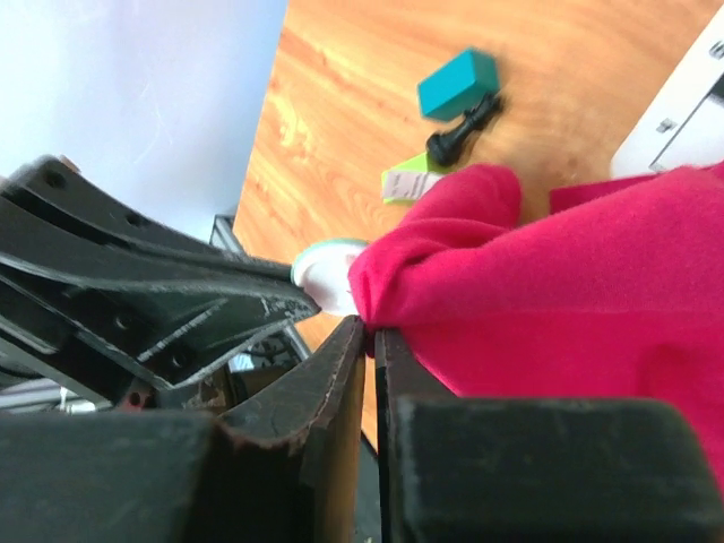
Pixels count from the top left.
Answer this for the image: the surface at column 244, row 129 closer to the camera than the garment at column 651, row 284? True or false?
false

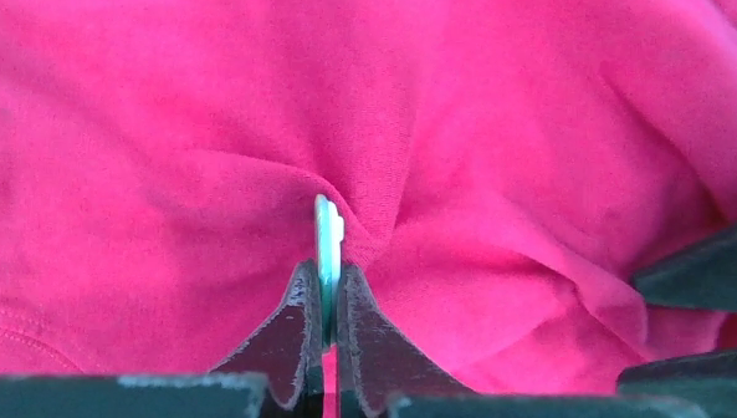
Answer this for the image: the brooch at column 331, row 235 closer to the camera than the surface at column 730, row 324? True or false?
true

